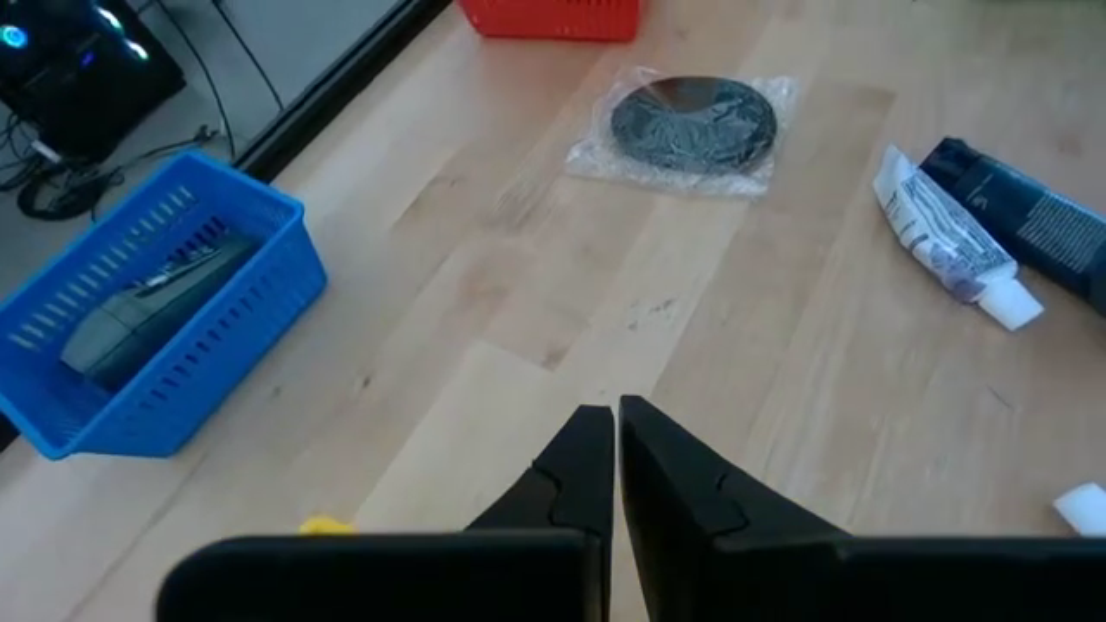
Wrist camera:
Input: Estimate the camera's range to the disc. (Unit: cm)
Output: 33.9 centimeters
Input: Where along the depth axis is the white tube at [946, 241], counting from the camera (cm)?
Output: 25.1 centimeters
Input: width of the white tube at [946, 241] (cm)?
Output: 3.0 centimeters
Input: Please tell me how long the white tube at [946, 241] is. (Unit: cm)
Output: 9.5 centimeters
